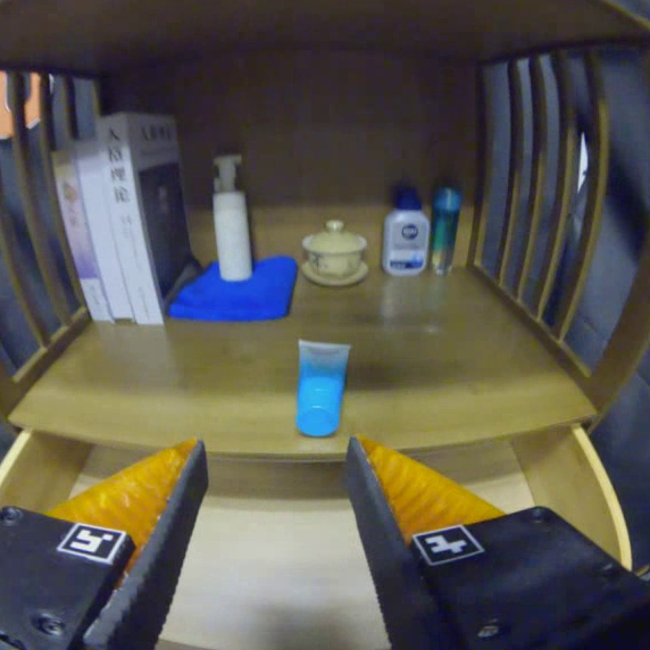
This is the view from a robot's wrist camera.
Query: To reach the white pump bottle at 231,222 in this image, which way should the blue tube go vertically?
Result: up
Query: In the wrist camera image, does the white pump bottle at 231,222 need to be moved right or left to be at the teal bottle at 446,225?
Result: right
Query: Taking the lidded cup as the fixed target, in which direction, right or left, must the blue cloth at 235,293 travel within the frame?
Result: right
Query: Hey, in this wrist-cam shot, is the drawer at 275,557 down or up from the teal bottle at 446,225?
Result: down
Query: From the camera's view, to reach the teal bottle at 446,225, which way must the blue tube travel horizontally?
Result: right
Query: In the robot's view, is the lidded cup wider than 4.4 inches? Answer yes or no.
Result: no
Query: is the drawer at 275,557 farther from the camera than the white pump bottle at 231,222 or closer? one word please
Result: closer
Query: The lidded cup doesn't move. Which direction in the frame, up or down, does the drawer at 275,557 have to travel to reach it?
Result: up
